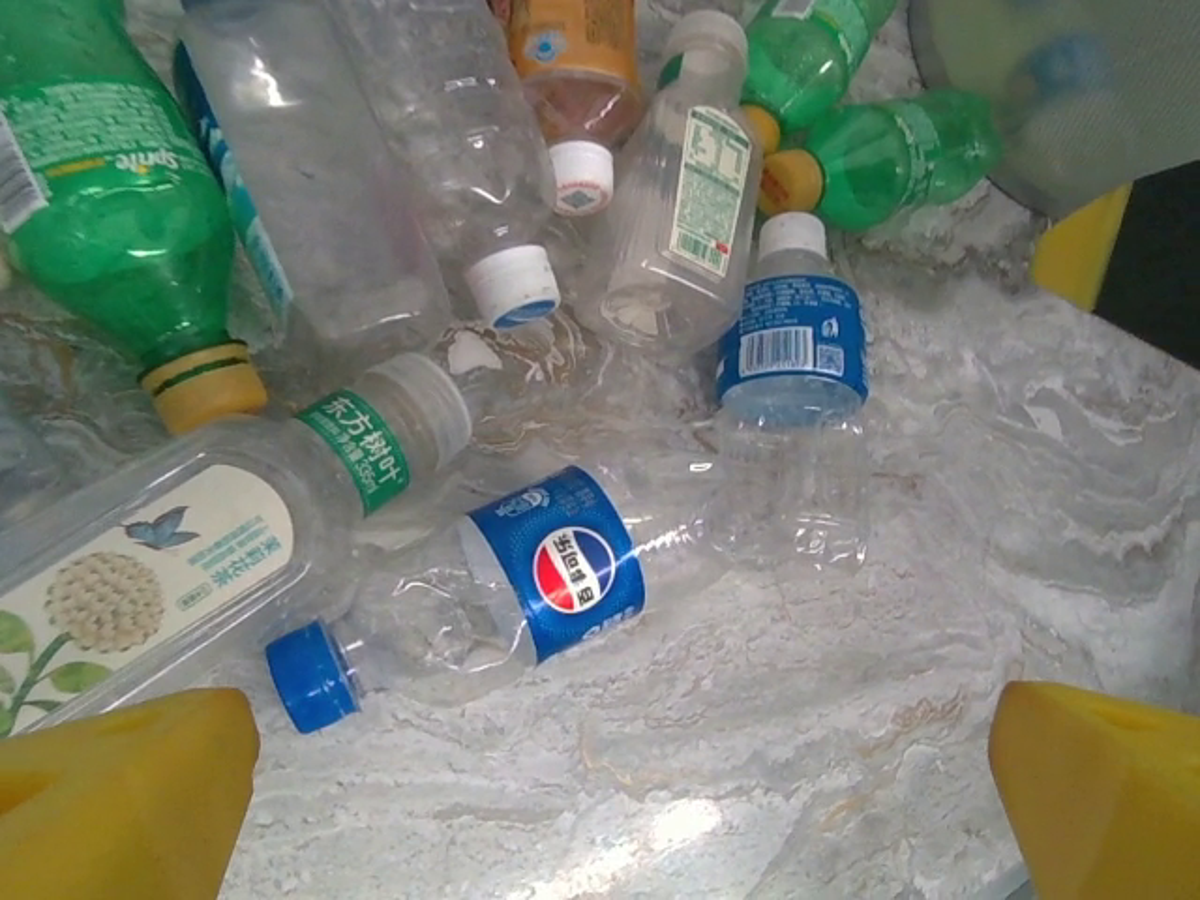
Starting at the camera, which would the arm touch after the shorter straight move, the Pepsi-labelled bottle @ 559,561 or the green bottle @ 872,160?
The Pepsi-labelled bottle.

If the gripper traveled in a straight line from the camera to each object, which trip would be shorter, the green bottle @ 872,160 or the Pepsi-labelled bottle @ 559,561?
The Pepsi-labelled bottle.

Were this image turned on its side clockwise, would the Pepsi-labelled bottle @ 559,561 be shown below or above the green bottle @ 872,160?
Above.

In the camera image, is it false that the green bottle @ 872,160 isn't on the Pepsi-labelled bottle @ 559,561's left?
No.

